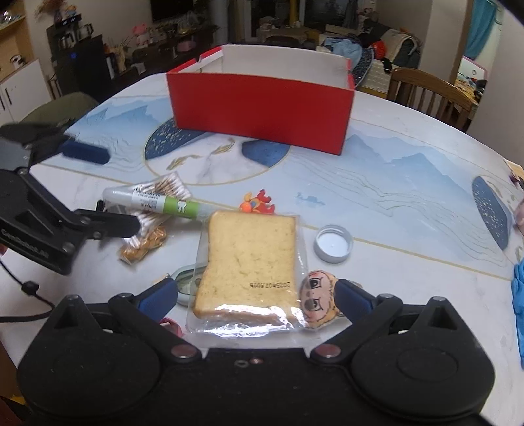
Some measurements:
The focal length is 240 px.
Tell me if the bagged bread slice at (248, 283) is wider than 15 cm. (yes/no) no
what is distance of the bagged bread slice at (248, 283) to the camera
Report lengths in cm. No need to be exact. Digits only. 18
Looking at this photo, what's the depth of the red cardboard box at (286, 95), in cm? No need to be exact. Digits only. 29
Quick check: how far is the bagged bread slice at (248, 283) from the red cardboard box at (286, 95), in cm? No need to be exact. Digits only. 24
